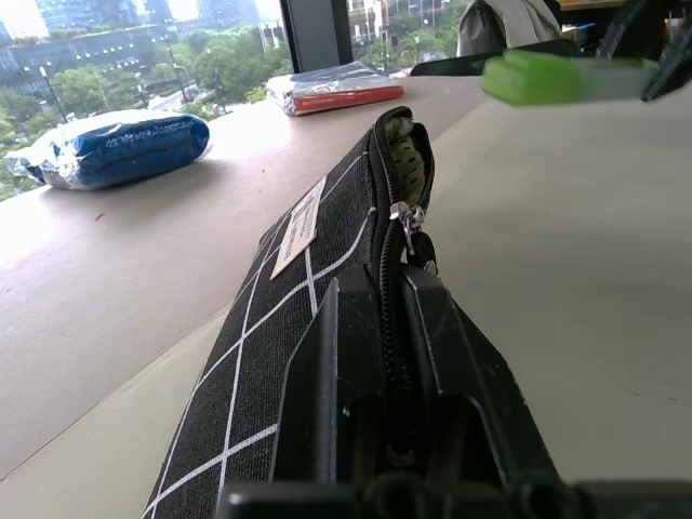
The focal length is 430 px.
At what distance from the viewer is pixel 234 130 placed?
57.5 cm

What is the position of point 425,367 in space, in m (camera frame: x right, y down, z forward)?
(0.012, 0.017, 0.065)

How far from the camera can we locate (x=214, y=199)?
0.378 meters

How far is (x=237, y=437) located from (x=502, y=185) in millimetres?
259

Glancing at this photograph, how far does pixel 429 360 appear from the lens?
6.4 cm

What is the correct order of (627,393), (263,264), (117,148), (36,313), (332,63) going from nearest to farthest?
(627,393)
(263,264)
(36,313)
(117,148)
(332,63)

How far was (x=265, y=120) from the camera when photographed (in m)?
0.597

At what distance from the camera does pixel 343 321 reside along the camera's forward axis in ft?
0.227

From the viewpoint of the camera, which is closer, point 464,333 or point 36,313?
point 464,333

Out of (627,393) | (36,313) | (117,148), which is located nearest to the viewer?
(627,393)

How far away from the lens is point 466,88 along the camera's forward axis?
58.9 cm

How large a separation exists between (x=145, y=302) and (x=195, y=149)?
10.42 inches

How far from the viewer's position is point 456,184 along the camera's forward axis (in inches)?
12.54

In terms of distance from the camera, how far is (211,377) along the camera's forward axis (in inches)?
6.00

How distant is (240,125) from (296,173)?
0.232 m

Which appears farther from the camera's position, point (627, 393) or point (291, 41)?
point (291, 41)

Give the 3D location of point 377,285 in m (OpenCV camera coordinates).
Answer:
(0.007, 0.006, 0.085)

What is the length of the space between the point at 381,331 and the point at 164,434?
13.9cm

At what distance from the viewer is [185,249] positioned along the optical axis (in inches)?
11.98

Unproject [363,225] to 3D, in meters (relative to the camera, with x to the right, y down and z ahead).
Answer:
(0.006, -0.010, 0.127)

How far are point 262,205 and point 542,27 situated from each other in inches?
28.06

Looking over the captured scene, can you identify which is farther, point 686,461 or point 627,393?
point 627,393

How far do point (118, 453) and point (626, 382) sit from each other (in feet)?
0.638
